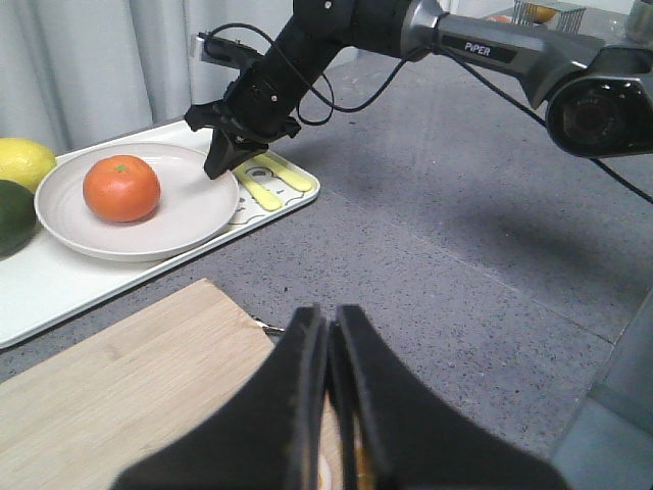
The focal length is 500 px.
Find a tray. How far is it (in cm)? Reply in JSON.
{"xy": [51, 283], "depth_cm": 45.3}
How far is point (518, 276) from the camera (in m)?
0.491
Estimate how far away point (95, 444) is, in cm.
32.2
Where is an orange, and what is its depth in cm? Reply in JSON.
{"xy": [120, 184], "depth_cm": 49.1}
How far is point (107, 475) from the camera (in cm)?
30.7
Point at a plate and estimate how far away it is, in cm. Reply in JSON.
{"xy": [198, 204], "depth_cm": 56.6}
